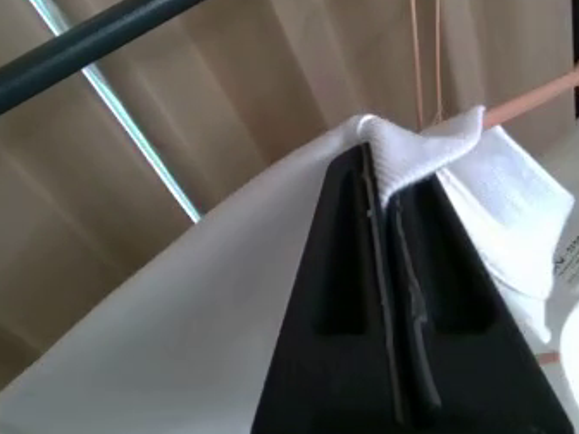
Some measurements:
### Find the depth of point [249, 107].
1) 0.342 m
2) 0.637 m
2

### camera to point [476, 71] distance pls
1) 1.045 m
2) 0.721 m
2

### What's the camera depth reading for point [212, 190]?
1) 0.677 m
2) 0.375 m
1

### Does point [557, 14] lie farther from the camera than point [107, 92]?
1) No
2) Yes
2

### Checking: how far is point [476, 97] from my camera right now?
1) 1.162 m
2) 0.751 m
2

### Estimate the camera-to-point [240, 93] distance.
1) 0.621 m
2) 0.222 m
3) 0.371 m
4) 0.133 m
1

